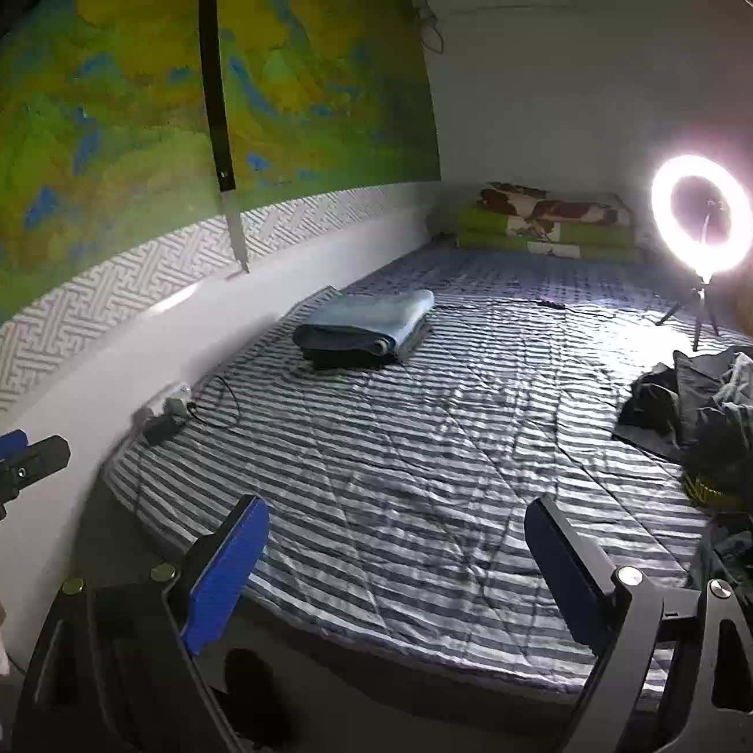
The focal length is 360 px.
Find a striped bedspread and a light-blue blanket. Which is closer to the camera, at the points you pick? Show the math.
Striped bedspread: pixel (398, 479), depth ≈ 47.5 cm
Light-blue blanket: pixel (375, 325), depth ≈ 71.6 cm
Comparison: 47.5 < 71.6
Closer to the camera: striped bedspread
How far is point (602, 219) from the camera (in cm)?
119.1
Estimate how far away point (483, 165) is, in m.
1.598
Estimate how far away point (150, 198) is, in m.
0.540
